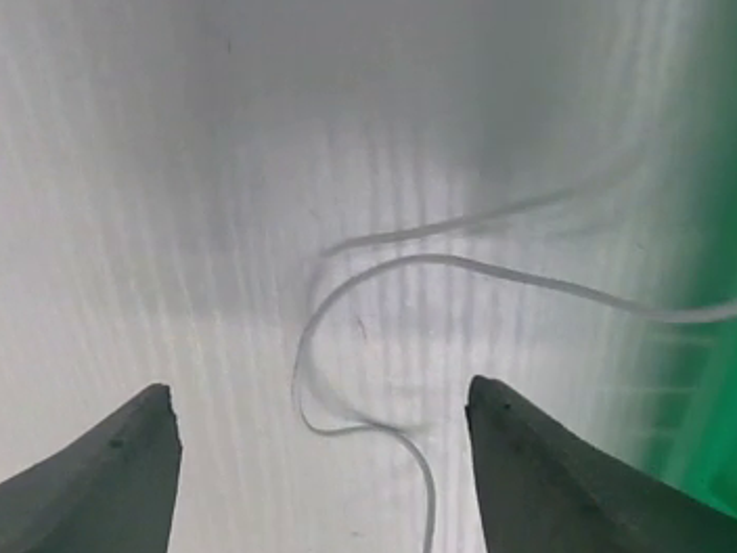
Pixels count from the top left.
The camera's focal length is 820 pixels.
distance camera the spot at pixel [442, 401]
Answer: 19.0 cm
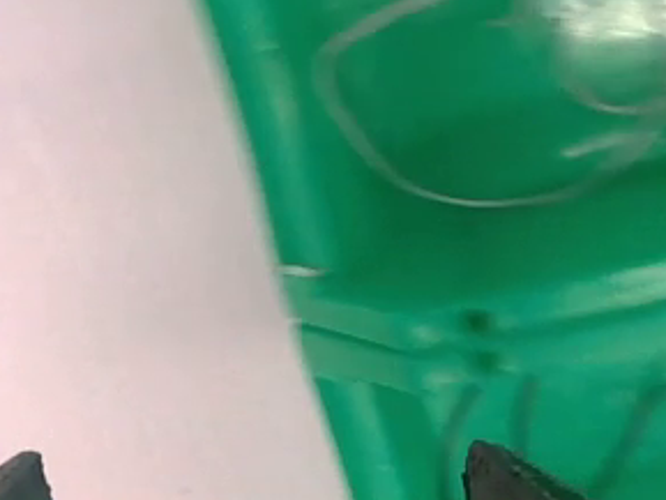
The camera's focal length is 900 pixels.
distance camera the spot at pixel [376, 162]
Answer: 27.5 cm
